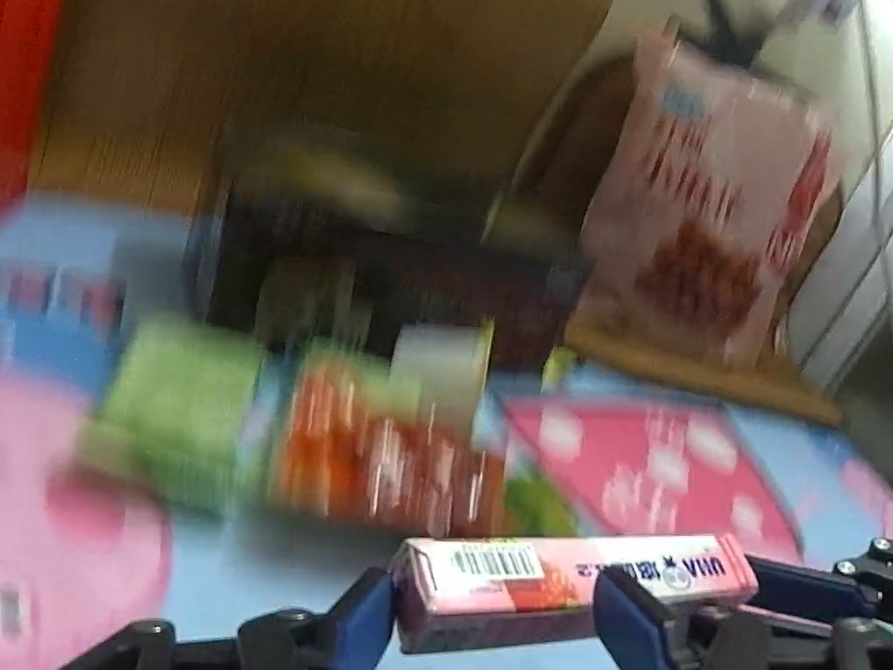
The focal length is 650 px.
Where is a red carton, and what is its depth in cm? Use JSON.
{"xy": [526, 589], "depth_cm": 14.0}
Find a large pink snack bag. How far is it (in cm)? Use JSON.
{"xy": [720, 170], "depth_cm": 44.6}
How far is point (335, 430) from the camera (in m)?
0.23
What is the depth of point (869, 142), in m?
0.59
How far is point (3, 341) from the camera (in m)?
0.21
